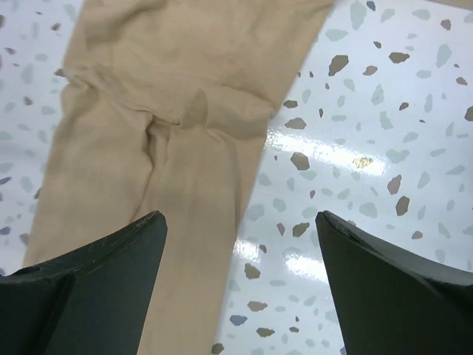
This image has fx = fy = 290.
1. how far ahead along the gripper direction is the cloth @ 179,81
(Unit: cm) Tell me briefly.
Roughly 18.3 cm ahead of the tips.
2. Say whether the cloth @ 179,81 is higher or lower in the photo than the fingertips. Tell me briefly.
The cloth @ 179,81 is higher in the photo.
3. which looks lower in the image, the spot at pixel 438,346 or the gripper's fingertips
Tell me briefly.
In the image, the spot at pixel 438,346 appears lower than the gripper's fingertips.
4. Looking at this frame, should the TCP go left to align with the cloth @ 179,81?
Yep.
